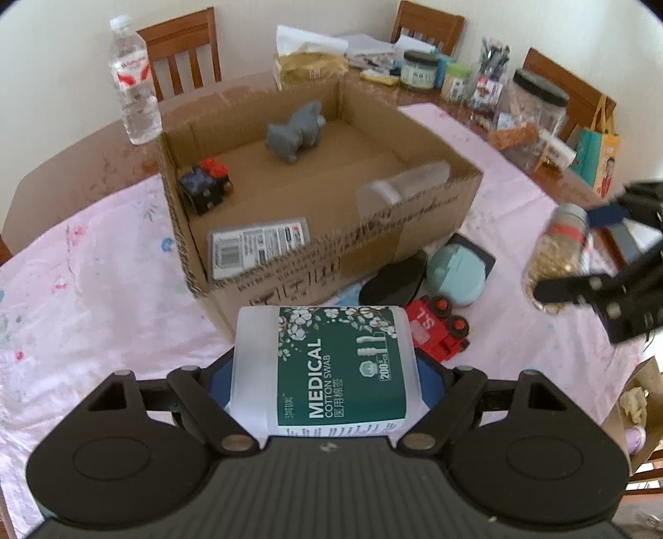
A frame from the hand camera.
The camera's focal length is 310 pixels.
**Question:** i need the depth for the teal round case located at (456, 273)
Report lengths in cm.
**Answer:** 23.3

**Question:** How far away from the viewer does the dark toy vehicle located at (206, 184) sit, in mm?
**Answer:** 267

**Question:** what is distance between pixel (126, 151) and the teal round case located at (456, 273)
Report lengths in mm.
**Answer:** 493

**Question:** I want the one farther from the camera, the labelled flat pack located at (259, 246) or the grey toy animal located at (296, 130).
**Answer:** grey toy animal

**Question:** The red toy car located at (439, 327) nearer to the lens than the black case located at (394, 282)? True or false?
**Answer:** True

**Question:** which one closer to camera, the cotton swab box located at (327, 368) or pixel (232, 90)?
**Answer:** cotton swab box located at (327, 368)

